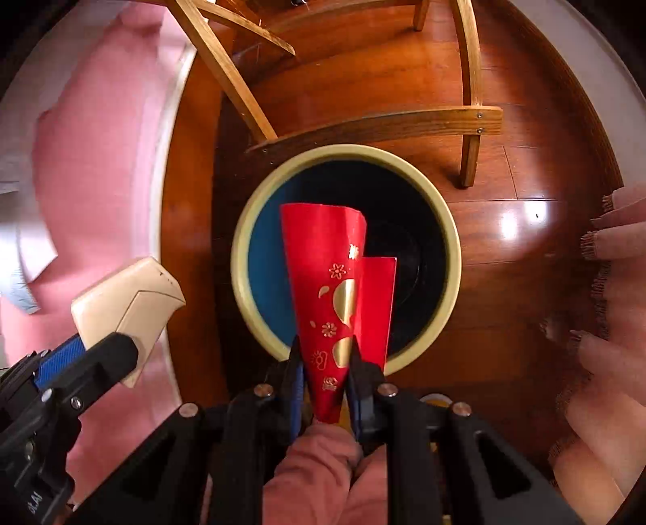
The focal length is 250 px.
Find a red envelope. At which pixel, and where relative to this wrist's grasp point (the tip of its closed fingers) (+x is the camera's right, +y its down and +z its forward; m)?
(337, 299), offset (0.004, -0.029, -0.037)

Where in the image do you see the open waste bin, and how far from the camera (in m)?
(259, 319), 0.291 m

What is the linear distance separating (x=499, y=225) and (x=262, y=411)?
0.48m

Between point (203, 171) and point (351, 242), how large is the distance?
438 millimetres

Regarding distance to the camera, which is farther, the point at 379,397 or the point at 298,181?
the point at 298,181

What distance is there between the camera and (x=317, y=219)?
85 millimetres

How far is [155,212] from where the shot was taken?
0.964 feet

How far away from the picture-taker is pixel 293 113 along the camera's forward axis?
1.664 ft

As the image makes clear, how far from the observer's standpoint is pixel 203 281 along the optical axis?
1.348ft

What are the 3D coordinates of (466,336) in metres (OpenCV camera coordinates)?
(0.268, 0.109, 0.400)

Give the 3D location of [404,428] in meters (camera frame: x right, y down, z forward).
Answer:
(0.023, 0.042, 0.057)

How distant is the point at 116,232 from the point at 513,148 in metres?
0.69

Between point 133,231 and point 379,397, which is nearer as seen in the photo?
point 379,397

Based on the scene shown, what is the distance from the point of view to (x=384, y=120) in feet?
0.89

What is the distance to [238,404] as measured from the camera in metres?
0.07

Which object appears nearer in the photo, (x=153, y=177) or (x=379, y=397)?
(x=379, y=397)

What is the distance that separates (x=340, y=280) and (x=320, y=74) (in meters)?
0.65

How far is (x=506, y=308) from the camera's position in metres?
0.37

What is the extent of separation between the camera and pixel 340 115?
47.0 centimetres

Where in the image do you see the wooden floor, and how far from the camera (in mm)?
(525, 242), 350 mm
